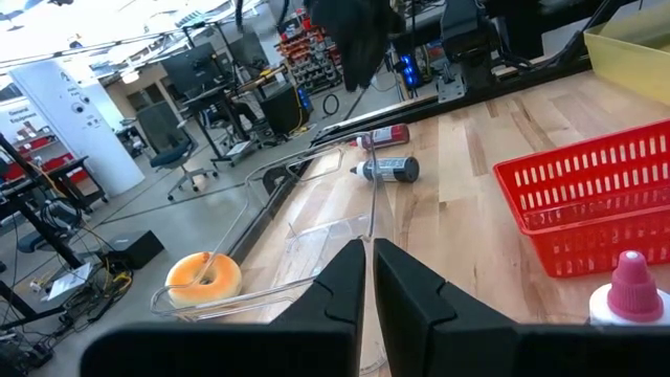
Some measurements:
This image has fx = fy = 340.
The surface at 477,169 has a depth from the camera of 44 centimetres.
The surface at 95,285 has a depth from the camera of 269 centimetres.
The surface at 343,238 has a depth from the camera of 42 centimetres.
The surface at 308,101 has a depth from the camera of 435 centimetres.
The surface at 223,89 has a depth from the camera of 387 centimetres.
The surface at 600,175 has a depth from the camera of 30 centimetres.
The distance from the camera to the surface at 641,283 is 13 centimetres.
